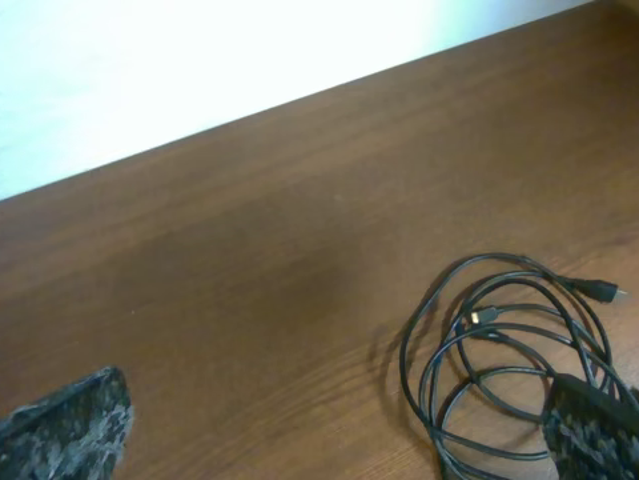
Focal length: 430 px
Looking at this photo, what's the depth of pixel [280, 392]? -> 17.0 inches
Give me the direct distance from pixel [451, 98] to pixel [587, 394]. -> 25.5 inches
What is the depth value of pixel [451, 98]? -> 25.9 inches
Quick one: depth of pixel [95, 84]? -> 20.4 inches
